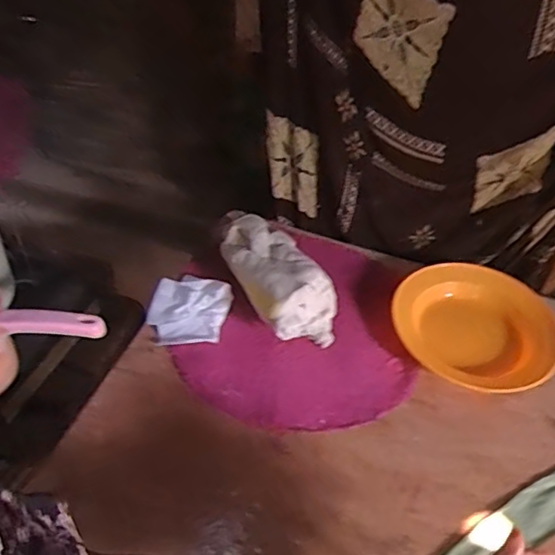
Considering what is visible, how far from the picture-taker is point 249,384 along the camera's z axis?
695 millimetres

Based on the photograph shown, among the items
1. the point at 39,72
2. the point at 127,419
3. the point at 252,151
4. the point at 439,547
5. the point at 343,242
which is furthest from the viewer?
the point at 39,72

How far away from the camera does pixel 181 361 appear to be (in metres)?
0.712

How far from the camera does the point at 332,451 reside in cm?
64.6

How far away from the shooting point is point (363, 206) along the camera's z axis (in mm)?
882

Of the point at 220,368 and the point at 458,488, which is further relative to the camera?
the point at 220,368

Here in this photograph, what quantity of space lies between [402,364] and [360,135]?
32.8cm

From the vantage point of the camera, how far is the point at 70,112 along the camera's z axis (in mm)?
1143

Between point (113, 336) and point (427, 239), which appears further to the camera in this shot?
point (113, 336)

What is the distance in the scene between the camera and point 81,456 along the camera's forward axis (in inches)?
24.60

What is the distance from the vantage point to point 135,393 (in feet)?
2.223

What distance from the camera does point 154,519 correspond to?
22.94 inches

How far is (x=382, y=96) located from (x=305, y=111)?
0.127 m

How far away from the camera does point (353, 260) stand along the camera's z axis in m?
0.882

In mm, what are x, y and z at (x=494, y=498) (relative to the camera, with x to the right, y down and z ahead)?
(241, 245, 621)

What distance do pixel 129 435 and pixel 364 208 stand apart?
0.489 m

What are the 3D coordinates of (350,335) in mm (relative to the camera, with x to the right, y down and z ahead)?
(99, 80, 760)

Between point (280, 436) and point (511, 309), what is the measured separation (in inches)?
15.52

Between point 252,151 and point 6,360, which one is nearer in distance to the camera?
point 6,360

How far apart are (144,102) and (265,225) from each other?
1.663 ft

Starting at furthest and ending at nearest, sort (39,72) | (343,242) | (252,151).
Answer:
1. (39,72)
2. (252,151)
3. (343,242)

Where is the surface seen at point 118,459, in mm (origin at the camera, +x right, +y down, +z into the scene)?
(-179, 205, 627)

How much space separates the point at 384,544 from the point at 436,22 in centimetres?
59.9
